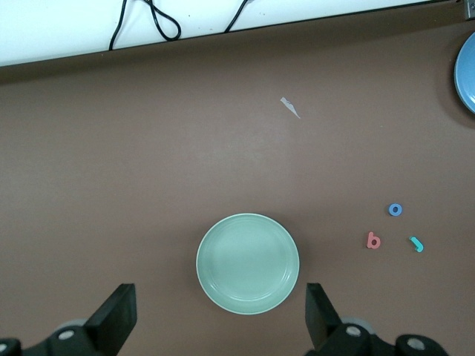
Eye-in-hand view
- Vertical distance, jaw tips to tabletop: 41.0 cm
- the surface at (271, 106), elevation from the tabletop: 0.0 cm
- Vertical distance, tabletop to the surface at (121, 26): 4.0 cm
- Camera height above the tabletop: 57.2 cm
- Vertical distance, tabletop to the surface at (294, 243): 2.9 cm
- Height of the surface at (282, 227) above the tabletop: 2.8 cm
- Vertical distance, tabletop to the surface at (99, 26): 4.6 cm
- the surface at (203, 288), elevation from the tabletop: 2.8 cm
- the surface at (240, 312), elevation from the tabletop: 2.4 cm
